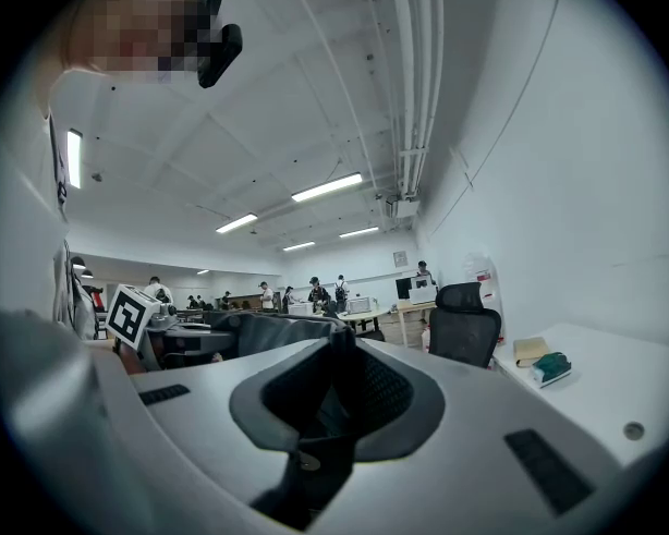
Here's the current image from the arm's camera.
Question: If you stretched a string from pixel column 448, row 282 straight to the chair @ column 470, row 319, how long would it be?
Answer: About 2.80 metres, straight-line.

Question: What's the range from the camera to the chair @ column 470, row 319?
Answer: Maybe 0.78 metres.

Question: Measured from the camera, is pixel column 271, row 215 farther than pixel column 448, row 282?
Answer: yes

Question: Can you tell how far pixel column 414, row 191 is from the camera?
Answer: The camera is 2.78 metres from pixel column 414, row 191.

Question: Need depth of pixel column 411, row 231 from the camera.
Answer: Looks like 5.53 metres.

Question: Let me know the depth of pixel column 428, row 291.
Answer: Roughly 2.79 metres from the viewpoint.

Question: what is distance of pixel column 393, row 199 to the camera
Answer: 3.55 metres from the camera.

